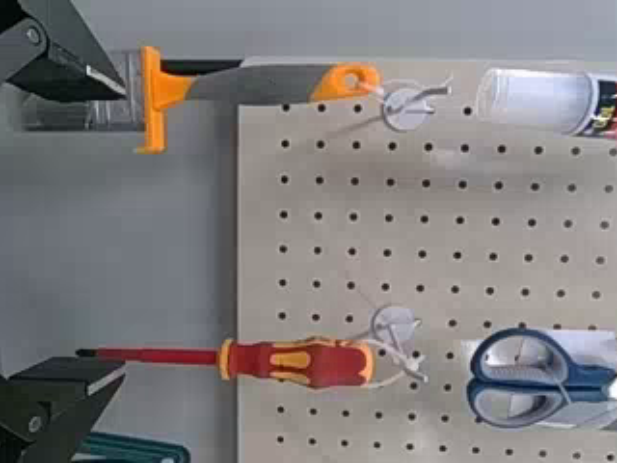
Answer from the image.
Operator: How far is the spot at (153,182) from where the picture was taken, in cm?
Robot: 38.4 centimeters
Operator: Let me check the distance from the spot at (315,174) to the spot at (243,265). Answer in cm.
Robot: 9.8 centimeters
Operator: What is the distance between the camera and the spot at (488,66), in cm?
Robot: 32.5 centimeters
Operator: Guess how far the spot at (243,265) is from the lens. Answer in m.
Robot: 0.358 meters
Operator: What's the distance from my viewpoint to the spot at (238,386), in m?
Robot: 0.372 meters
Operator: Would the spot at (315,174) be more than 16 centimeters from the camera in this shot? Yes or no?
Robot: yes
